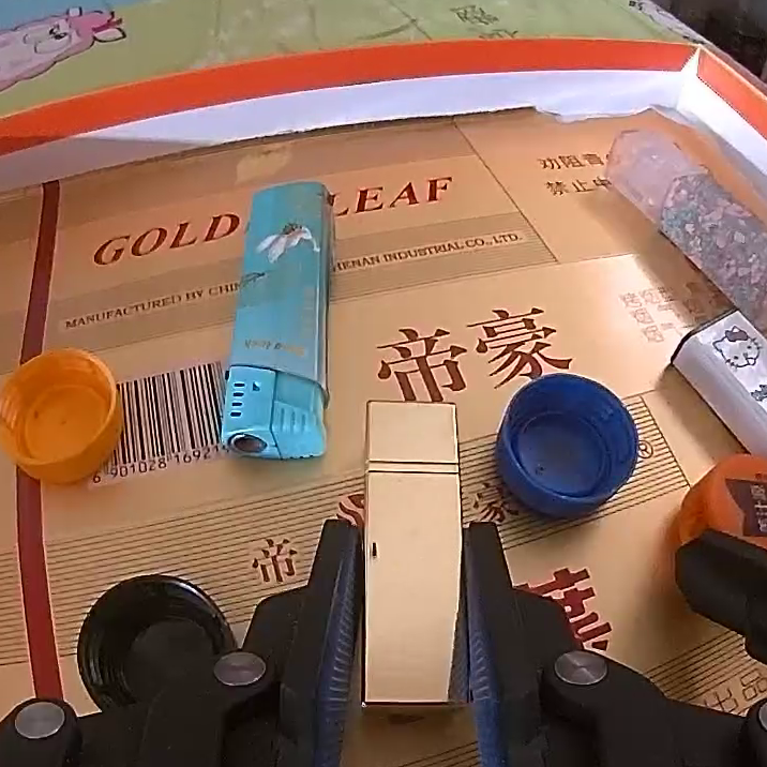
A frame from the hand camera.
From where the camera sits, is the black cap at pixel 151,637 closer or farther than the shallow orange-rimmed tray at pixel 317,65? closer
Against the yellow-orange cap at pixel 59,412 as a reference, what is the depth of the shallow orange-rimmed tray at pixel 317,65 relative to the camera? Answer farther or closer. farther
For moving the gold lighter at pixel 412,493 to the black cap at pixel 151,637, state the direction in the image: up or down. down
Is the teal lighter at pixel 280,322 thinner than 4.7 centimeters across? yep
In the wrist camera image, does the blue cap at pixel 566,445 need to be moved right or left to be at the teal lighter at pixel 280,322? left
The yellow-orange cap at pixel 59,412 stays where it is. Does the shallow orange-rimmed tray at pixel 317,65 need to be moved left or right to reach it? left
